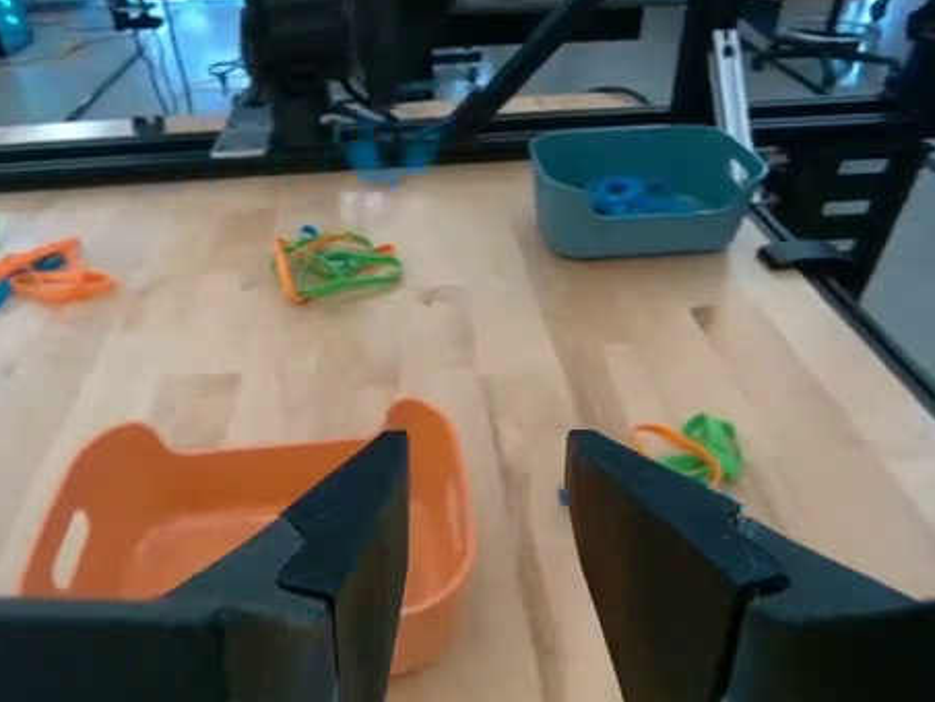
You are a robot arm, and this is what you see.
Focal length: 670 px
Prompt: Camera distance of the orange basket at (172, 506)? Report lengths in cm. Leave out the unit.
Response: 30.1

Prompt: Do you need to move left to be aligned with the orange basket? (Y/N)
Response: Y

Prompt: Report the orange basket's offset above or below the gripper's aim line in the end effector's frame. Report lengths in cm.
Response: 11.1 down

